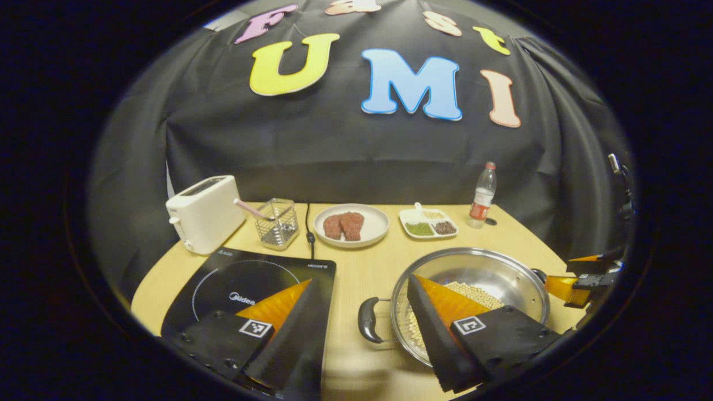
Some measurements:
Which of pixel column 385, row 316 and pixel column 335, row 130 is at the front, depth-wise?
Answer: Pixel column 385, row 316
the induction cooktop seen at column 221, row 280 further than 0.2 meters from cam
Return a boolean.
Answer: True
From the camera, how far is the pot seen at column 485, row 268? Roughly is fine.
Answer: About 0.27 meters
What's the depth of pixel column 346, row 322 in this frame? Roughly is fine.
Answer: About 0.24 meters
